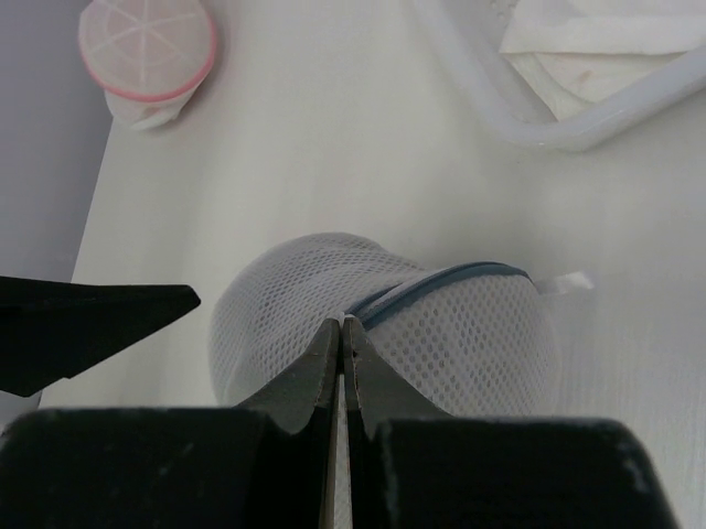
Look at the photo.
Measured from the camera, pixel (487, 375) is 19.3 cm away.
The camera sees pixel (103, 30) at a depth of 49.9 cm.
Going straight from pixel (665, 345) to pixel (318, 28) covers 44.2 cm.
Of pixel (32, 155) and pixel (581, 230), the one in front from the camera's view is pixel (581, 230).
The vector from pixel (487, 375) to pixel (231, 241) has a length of 35.1 cm.
